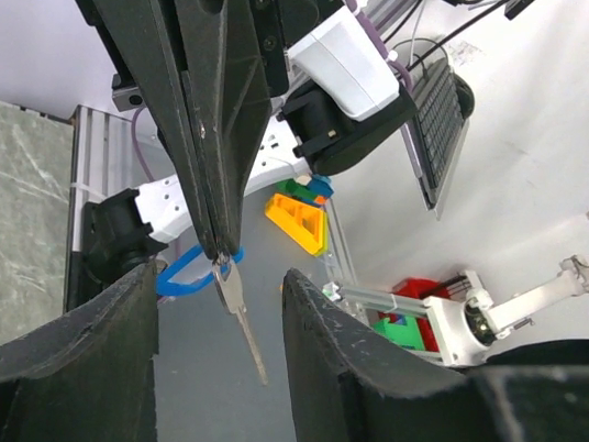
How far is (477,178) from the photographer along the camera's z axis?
5.199 ft

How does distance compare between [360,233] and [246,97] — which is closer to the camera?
[246,97]

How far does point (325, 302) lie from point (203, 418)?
57.7 cm

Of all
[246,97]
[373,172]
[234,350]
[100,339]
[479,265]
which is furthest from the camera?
[479,265]

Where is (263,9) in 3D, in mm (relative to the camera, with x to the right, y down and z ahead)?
(-12, -80, 179)

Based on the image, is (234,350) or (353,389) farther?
(234,350)

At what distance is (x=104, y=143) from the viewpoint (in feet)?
2.44

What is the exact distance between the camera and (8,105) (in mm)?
669

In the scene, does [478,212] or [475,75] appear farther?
[478,212]

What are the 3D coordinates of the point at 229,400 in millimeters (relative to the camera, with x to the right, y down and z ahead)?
(-93, 252, 659)

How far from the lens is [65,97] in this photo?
2.383ft

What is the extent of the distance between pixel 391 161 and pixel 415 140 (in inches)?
29.45

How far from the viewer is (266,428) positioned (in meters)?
0.68

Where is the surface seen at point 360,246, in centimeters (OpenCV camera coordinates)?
(24.6, 9.8, 184.6)

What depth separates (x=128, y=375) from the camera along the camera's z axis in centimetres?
10.7

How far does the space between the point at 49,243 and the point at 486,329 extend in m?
0.86

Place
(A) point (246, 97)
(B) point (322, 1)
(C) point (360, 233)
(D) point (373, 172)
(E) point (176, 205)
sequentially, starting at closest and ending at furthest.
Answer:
(A) point (246, 97), (B) point (322, 1), (E) point (176, 205), (D) point (373, 172), (C) point (360, 233)

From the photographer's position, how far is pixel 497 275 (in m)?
2.30

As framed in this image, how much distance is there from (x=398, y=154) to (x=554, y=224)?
1082 mm

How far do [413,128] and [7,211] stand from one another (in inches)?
21.42

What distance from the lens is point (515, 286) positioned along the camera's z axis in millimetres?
2257

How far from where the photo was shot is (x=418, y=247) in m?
1.97

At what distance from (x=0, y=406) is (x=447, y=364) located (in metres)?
1.07
